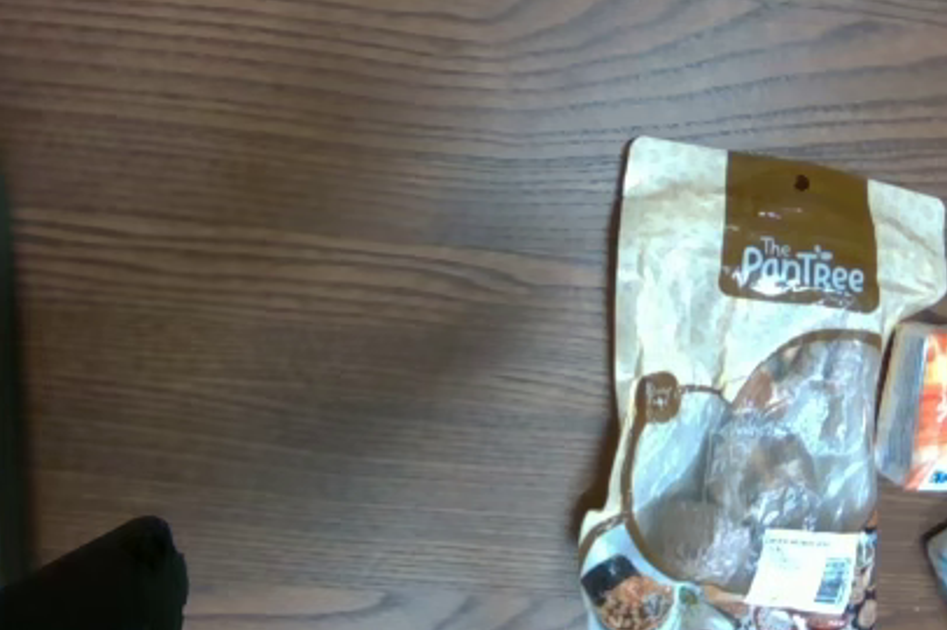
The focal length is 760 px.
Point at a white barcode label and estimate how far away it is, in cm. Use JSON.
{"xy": [805, 568], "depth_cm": 33.6}
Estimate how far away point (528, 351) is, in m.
0.341
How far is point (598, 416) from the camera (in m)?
0.349
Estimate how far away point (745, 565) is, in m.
0.332
